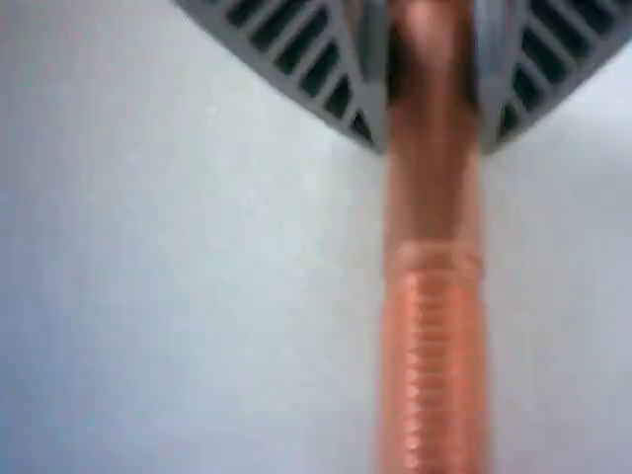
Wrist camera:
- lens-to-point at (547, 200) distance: 11.3 centimeters.
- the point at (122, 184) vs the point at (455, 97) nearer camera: The point at (455, 97).
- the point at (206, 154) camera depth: 11.4 centimeters.
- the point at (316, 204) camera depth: 12.1 centimeters.
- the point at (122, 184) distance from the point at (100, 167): 0.7 centimeters.
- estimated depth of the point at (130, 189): 12.0 centimeters.
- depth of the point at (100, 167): 11.7 centimeters.
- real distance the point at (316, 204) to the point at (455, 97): 4.6 centimeters.
